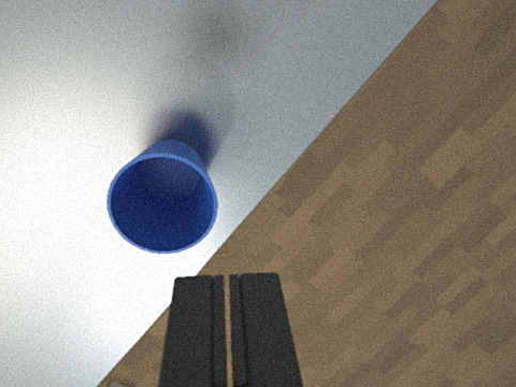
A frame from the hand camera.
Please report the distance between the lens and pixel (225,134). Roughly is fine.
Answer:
17 inches.
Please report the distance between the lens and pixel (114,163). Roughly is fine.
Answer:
17 inches.
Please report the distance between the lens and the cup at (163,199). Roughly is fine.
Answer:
17 inches.
